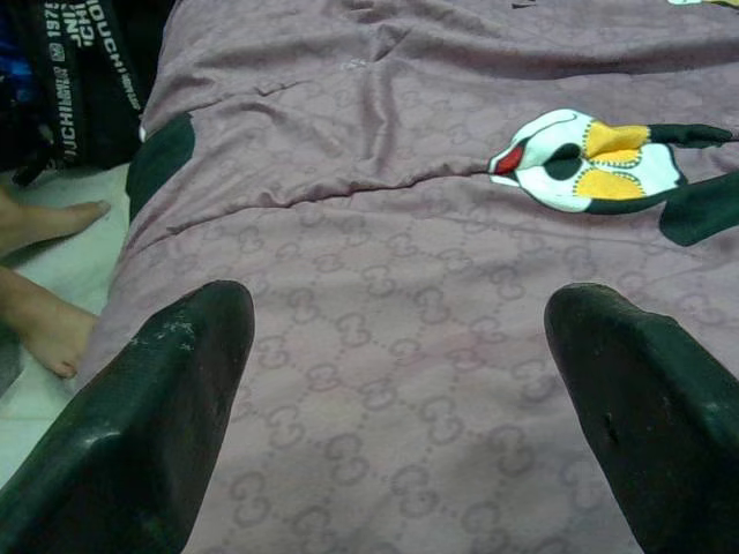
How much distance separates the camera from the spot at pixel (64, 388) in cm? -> About 69.9 centimetres from the camera.
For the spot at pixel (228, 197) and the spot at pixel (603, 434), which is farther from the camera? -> My answer is the spot at pixel (228, 197).
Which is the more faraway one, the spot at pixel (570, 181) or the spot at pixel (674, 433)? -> I'd go with the spot at pixel (570, 181).
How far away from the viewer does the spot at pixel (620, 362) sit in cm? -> 7.3 centimetres.
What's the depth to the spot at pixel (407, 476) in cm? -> About 14.1 centimetres.
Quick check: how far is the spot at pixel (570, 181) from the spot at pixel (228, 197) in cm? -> Somewhere around 17.8 centimetres.
